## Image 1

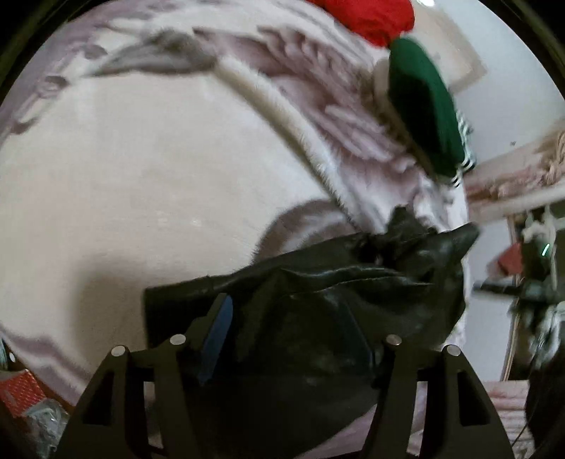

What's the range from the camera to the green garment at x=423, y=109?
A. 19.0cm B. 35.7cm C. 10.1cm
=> B
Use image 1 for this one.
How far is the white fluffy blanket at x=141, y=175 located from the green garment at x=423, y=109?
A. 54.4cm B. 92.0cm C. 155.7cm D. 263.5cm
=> A
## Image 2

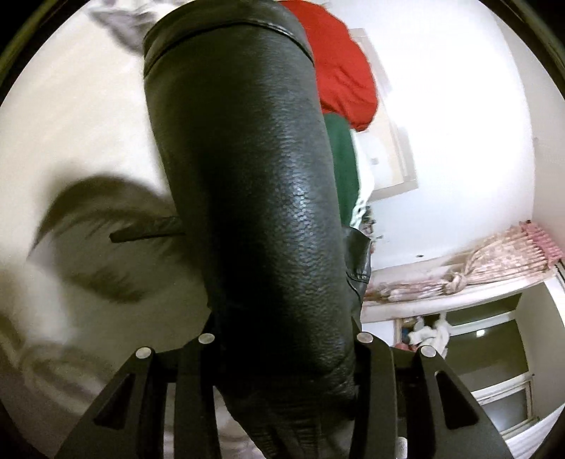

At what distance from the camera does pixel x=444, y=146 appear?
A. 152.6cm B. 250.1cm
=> A
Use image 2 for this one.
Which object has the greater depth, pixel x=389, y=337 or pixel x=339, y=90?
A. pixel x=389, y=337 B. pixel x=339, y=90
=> A
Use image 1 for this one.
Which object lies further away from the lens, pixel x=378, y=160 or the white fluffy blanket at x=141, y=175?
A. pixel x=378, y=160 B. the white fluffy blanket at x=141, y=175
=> A
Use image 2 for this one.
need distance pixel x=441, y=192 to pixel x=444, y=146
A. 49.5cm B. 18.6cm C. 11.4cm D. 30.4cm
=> A
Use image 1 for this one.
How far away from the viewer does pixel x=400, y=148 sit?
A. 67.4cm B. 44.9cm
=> B
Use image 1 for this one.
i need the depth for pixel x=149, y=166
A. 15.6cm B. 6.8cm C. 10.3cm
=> A
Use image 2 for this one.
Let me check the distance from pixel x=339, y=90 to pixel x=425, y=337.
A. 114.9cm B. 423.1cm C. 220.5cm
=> C
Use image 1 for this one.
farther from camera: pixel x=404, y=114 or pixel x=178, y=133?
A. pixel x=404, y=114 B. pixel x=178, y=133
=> A
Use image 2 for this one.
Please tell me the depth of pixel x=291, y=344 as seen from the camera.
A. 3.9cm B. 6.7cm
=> B
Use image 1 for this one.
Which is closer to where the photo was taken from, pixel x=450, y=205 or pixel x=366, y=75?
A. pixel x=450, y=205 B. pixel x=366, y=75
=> B
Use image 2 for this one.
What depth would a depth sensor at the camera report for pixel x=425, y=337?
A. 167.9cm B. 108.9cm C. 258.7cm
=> A
